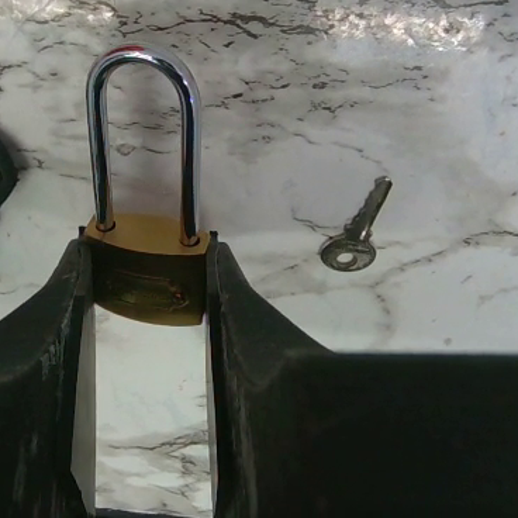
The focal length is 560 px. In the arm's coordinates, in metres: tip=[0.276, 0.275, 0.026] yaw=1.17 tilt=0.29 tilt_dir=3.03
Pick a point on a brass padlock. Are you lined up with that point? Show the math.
Brass padlock: pixel (147, 256)
Spot straight below the gripper: (158, 256)
Error right in the picture ≈ -0.001 m
Error up in the picture ≈ 0.014 m
Picture right, in the arm's axes = (cos(yaw), sin(yaw)) = (cos(1.17), sin(1.17)) = (0.390, 0.921)
Picture up, in the arm's axes = (-sin(yaw), cos(yaw)) = (-0.921, 0.390)
Move = error right × picture right + error up × picture up = -0.001 × (0.390, 0.921) + 0.014 × (-0.921, 0.390) = (-0.013, 0.005) m
New position = tip + move = (0.276, 0.275) + (-0.013, 0.005) = (0.263, 0.280) m
Distance to move = √((-0.013)² + 0.005²) = 0.014 m
Lined up (within 0.02 m)? 0.014 < 0.02, so yes
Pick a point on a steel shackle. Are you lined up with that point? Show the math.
Steel shackle: pixel (159, 59)
Spot straight below the gripper: (158, 256)
Error right in the picture ≈ 0.003 m
Error up in the picture ≈ 0.060 m
Picture right, in the arm's axes = (cos(yaw), sin(yaw)) = (cos(1.17), sin(1.17)) = (0.390, 0.921)
Picture up, in the arm's axes = (-sin(yaw), cos(yaw)) = (-0.921, 0.390)
Move = error right × picture right + error up × picture up = 0.003 × (0.390, 0.921) + 0.060 × (-0.921, 0.390) = (-0.054, 0.026) m
New position = tip + move = (0.276, 0.275) + (-0.054, 0.026) = (0.222, 0.301) m
Distance to move = √((-0.054)² + 0.026²) = 0.060 m
Lined up (within 0.02 m)? 0.060 ≥ 0.02, so no
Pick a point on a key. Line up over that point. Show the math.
Key: pixel (348, 251)
Spot straight below the gripper: (158, 256)
Error right in the picture ≈ 0.054 m
Error up in the picture ≈ -0.007 m
Picture right, in the arm's axes = (cos(yaw), sin(yaw)) = (cos(1.17), sin(1.17)) = (0.390, 0.921)
Picture up, in the arm's axes = (-sin(yaw), cos(yaw)) = (-0.921, 0.390)
Move = error right × picture right + error up × picture up = 0.054 × (0.390, 0.921) + (-0.007) × (-0.921, 0.390) = (0.028, 0.047) m
New position = tip + move = (0.276, 0.275) + (0.028, 0.047) = (0.304, 0.322) m
Distance to move = √(0.028² + 0.047²) = 0.055 m
Lined up before the move (within 0.02 m)? 0.055 ≥ 0.02, so no
